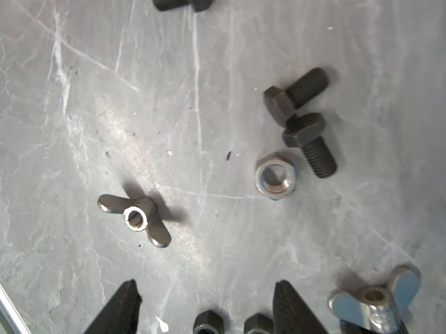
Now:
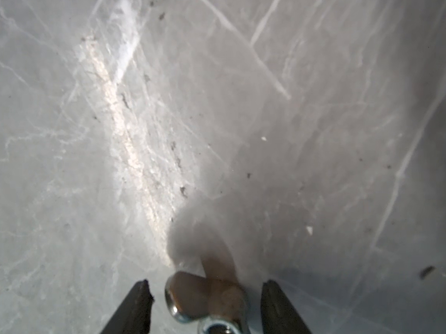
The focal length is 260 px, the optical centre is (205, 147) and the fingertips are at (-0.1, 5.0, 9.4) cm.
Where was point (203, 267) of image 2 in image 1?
[126, 193]
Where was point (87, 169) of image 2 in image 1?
[60, 158]
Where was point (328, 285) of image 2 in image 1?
[189, 181]
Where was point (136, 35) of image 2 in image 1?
[68, 84]
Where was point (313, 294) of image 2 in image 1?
[184, 189]
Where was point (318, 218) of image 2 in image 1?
[171, 145]
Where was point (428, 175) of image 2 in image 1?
[208, 106]
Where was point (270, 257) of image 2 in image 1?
[157, 175]
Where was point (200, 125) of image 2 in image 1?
[105, 117]
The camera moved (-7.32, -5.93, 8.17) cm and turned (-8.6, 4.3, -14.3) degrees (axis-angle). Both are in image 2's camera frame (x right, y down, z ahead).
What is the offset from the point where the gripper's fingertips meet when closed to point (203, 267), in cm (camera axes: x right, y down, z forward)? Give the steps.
In image 1: (126, 193)
Lens distortion: small
Without the rotation = (126, 193) rotated by (8.6, -4.3, 14.3) degrees = (101, 131)
Parallax in y = 131 - 267 = -136 px
Pixels from centre = 131 - 147 = -16 px
Depth = (focal length · move down - pixels from centre · move ahead) / parallax = (260 · (-5.93) - (-16) · 8.17) / (-136) = (-1541.8 - (-130.72)) / (-136) = -1411.08 / (-136) = 10.4 cm
Right of the camera ≈ -0.1 cm
Down from the camera ≈ 4.5 cm
From the fingertips = (right, down, depth) - fingertips = (-0.1, 4.5, 10.4) - (-0.1, 5.0, 9.4) = (0.0, -0.5, 1.0) cm
Between the fingers? maybe
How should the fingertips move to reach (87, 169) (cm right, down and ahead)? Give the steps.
In image 1: (60, 158)
Lens distortion: small
Without the rotation = (60, 158) rotated by (8.6, -4.3, 14.3) degrees = (38, 78)
Parallax in y = 78 - 169 = -91 px
Pixels from centre = 78 - 147 = -69 px
Depth = (focal length · move down - pixels from centre · move ahead) / parallax = (260 · (-5.93) - (-69) · 8.17) / (-91) = (-1541.8 - (-563.73)) / (-91) = -978.07 / (-91) = 10.7 cm
Right of the camera = (x - centre x) · depth / focal length = (87 - 205) · 10.7 / 260 = -4.9 cm
Down from the camera = (y - centre y) · depth / focal length = (169 - 147) · 10.7 / 260 = 0.9 cm
From the fingertips = (right, down, depth) - fingertips = (-4.9, 0.9, 10.7) - (-0.1, 5.0, 9.4) = (-4.8, -4.1, 1.3) cm
Between the fingers? no
